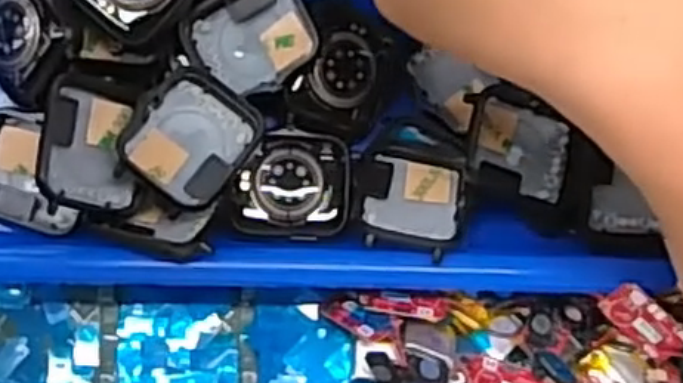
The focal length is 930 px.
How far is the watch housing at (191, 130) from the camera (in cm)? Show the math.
Opposite edges: (227, 89), (151, 186)
Actual size ≈ 4.0 cm
Size in pixels = √((227 − 151)² + (186 − 89)²) = 123 px
Distance from the camera = focal length × actual size / size in pixels = 930 × 4.0 / 123 = 30.2 cm
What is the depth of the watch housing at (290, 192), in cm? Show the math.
Opposite edges: (233, 185), (350, 184)
Actual size ≈ 3.9 cm
Size in pixels = √((350 − 233)² + (185 − 184)²) = 117 px
Distance from the camera = focal length × actual size / size in pixels = 930 × 3.9 / 117 = 31.0 cm
